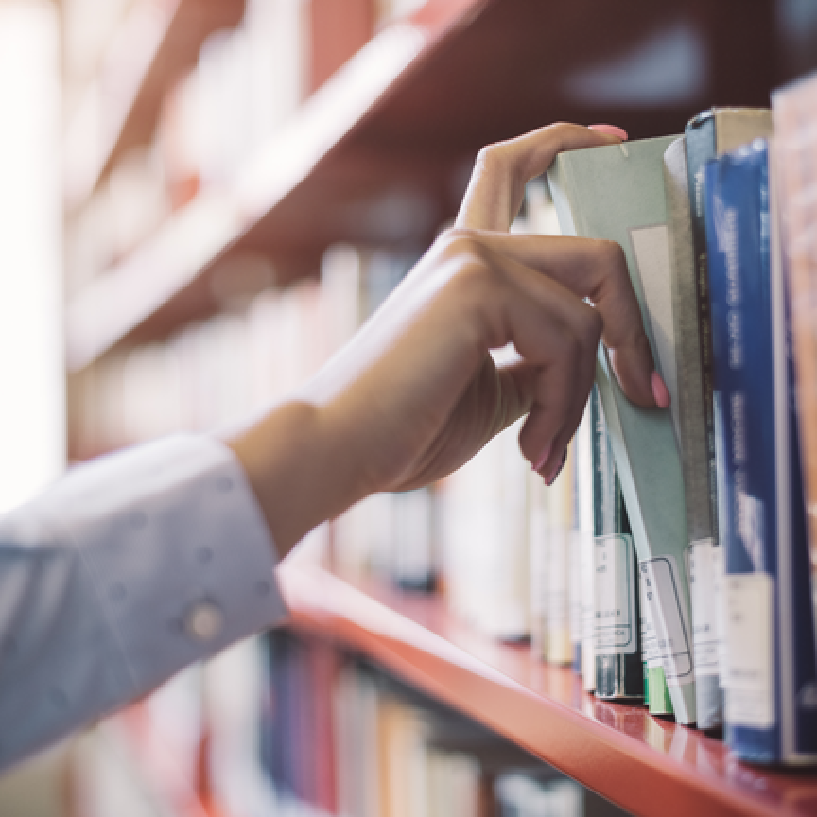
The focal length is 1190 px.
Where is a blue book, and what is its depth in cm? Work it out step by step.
Position in the image: (761, 481)
Opposite edges: (738, 152), (783, 764)
Size in pixels = sqrt((783 - 738)^2 + (764 - 152)^2) = 614 px
True size: about 20.9 cm
Depth = focal length * true size / size in pixels = 1190 * 20.9 / 614 = 40.5 cm
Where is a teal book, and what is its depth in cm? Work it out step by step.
Position in the image: (640, 432)
Opposite edges: (611, 148), (679, 721)
Size in pixels = sqrt((679 - 611)^2 + (721 - 148)^2) = 577 px
True size: about 23.4 cm
Depth = focal length * true size / size in pixels = 1190 * 23.4 / 577 = 48.3 cm
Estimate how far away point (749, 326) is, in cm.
40.9
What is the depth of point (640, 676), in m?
0.51
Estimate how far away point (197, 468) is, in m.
0.49
